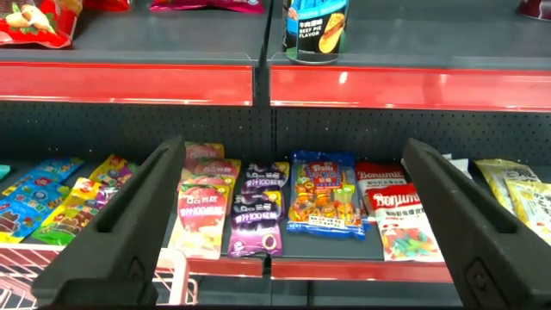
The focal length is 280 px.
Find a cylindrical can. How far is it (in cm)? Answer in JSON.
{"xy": [314, 17], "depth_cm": 24.9}
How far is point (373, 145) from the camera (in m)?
0.73
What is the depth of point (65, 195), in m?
0.70
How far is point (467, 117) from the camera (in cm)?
66.5
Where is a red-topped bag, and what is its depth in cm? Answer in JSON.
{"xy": [37, 21], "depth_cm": 29.9}
